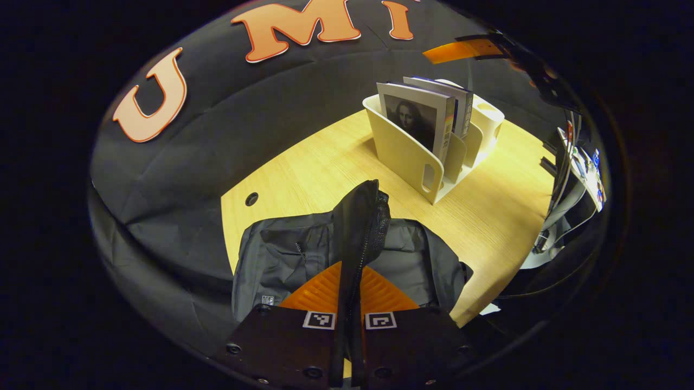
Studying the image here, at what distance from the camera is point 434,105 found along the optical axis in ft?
0.680

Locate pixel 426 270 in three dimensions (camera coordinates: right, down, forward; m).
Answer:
(0.140, 0.143, 0.253)

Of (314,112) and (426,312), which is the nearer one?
(426,312)

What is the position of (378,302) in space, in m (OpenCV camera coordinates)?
(0.018, 0.068, 0.081)

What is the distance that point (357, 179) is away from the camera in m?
0.446

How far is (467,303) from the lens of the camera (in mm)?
203

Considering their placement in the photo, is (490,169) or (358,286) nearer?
(358,286)

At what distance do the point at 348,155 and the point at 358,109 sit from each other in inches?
11.72

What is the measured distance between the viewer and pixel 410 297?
9.10 inches

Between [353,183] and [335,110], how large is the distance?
0.369 metres

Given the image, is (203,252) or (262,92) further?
(203,252)

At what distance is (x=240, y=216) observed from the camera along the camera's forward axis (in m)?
0.498

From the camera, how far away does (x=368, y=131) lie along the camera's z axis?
1.842ft

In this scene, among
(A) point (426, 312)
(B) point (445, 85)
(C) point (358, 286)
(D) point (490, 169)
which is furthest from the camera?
(D) point (490, 169)

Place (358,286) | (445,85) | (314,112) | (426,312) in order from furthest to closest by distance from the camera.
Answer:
1. (314,112)
2. (445,85)
3. (358,286)
4. (426,312)

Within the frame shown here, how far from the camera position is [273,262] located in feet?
0.981

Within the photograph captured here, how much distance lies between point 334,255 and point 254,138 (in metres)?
0.494

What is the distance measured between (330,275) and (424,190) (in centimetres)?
30.9

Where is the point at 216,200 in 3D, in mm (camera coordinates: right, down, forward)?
(-540, 11, 577)

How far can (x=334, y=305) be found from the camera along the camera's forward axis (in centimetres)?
8.0

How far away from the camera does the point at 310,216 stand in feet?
1.159

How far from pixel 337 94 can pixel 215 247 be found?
925mm

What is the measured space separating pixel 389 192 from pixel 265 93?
1.593 ft
